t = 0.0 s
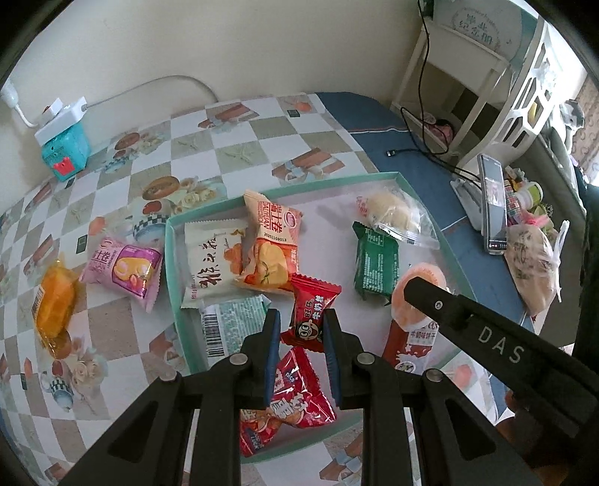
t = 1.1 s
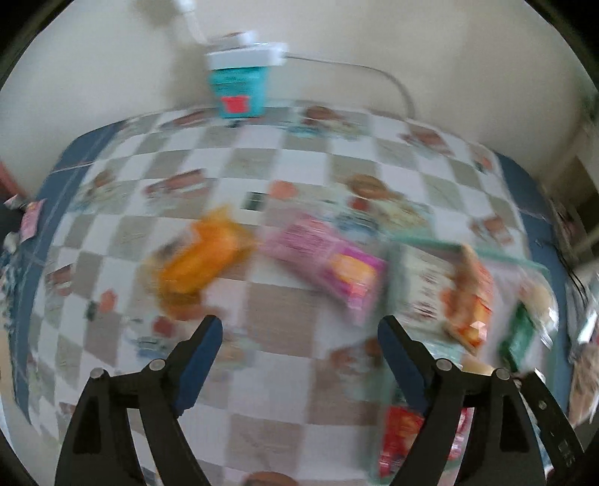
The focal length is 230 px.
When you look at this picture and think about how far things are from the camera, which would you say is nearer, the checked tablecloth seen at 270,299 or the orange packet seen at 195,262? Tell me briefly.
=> The orange packet is closer to the camera.
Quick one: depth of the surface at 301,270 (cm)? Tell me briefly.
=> About 19.7 cm from the camera.
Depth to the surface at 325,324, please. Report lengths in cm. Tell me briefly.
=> Maybe 19.8 cm.
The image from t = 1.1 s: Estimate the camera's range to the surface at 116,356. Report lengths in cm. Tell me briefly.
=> Around 17.2 cm.
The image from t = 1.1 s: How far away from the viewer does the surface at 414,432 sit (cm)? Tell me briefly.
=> That's 12.3 cm.
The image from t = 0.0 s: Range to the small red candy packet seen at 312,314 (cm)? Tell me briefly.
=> About 12.2 cm.
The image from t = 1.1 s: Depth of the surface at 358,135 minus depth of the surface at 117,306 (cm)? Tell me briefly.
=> 11.5 cm more distance.
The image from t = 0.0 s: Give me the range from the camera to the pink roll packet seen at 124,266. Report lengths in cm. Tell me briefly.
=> Estimated at 16.7 cm.
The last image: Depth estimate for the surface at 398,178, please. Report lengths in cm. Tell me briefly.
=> I'd estimate 27.4 cm.
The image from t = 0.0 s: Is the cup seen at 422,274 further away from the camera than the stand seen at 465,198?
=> Nope.
